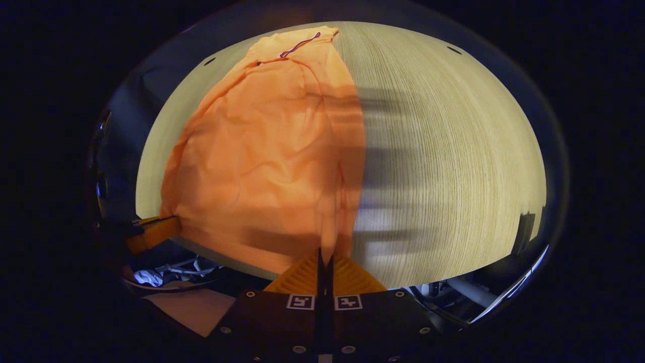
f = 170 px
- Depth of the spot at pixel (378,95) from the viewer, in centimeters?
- Roughly 16.5cm from the viewpoint.
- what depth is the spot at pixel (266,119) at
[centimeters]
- It's about 17.2cm away.
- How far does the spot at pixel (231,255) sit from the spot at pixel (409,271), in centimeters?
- approx 21.2cm
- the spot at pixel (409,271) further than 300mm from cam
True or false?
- False.
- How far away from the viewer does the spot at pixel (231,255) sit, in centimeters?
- It's about 16.1cm away.
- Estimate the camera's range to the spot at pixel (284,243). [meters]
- I'd say 0.149m.
